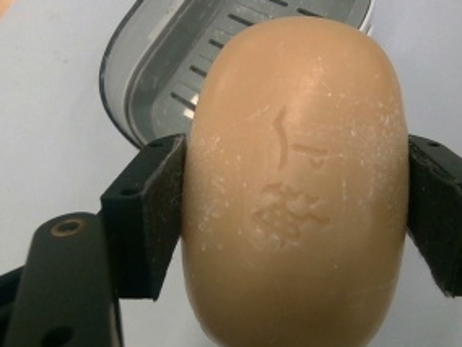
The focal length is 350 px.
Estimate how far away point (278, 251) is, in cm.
7.5
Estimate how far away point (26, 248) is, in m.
0.20
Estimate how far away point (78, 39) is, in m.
0.21
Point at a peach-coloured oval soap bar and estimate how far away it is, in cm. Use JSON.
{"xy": [295, 193], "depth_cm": 7.4}
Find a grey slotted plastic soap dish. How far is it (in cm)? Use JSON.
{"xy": [196, 8], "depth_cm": 16.9}
